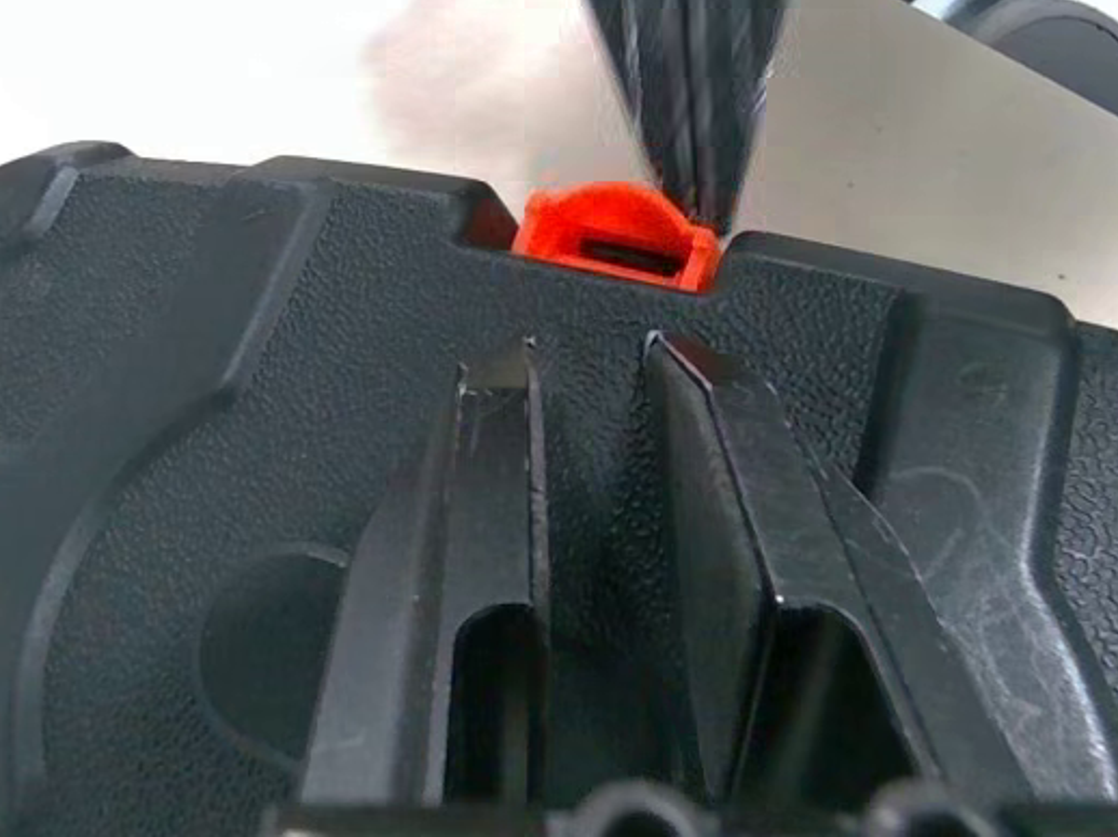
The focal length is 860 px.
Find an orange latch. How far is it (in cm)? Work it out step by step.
Position in the image: (616, 234)
Endpoints: (525, 210), (719, 249)
Size in pixels = √((719 − 525)² + (249 − 210)²) = 198 px
True size ≈ 2.9 cm
Depth = focal length × true size ÷ size in pixels = 860 × 2.9 ÷ 198 = 12.6 cm
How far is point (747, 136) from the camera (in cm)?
11.5
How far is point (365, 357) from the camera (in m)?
0.117
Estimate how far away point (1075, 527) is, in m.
0.091
